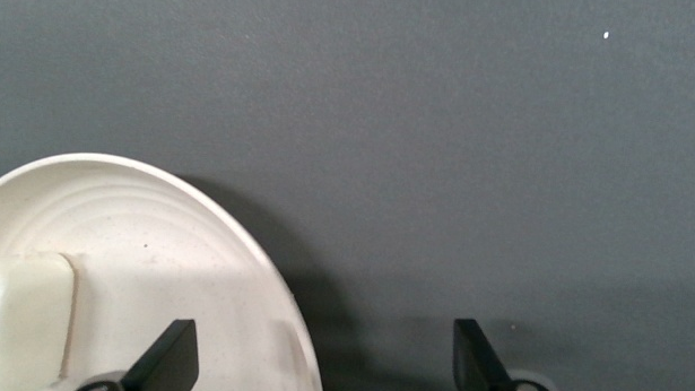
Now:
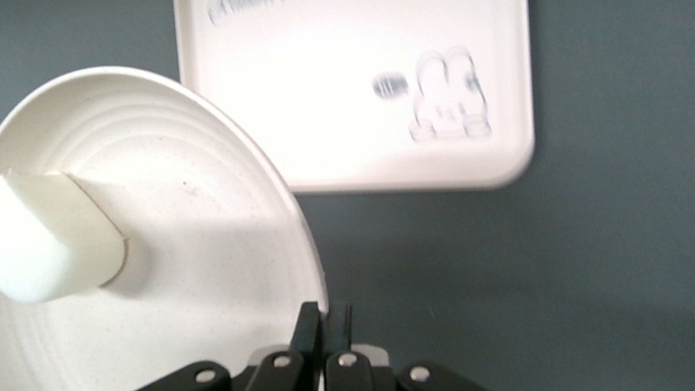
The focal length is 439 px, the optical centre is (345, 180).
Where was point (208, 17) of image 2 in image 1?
out of view
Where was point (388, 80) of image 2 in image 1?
out of view
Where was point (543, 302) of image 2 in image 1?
out of view
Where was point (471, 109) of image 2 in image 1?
out of view
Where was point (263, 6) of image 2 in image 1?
out of view
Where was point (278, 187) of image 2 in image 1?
moved
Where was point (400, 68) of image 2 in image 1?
out of view
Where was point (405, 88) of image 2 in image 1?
out of view
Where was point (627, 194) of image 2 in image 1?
out of view
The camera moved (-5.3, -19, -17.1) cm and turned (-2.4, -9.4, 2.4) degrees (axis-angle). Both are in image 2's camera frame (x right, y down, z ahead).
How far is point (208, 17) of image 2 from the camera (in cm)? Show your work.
Same point in image 1: out of view, so can't triangulate
Estimated depth ≈ 40.0 cm
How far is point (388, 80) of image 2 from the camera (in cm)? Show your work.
Same point in image 1: out of view, so can't triangulate
Estimated depth ≈ 33.9 cm
